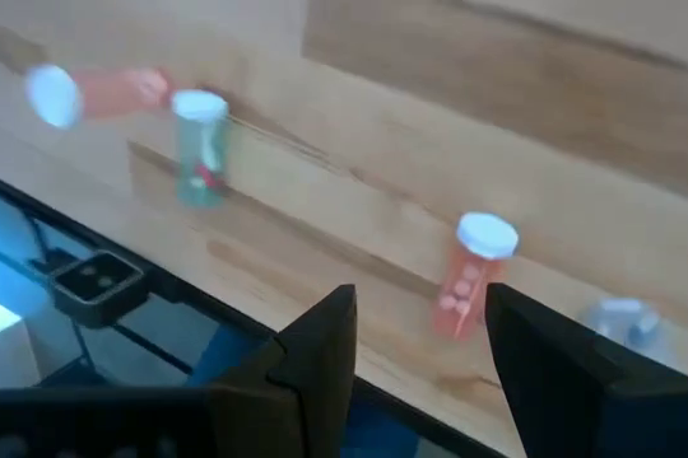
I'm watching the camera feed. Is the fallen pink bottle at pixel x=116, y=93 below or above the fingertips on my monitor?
Above
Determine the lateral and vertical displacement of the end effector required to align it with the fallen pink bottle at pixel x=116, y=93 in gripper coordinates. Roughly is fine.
Left by 15 cm and up by 5 cm
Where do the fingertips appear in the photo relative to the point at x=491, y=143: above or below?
Below
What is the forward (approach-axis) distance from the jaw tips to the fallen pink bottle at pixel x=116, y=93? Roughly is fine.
13 cm
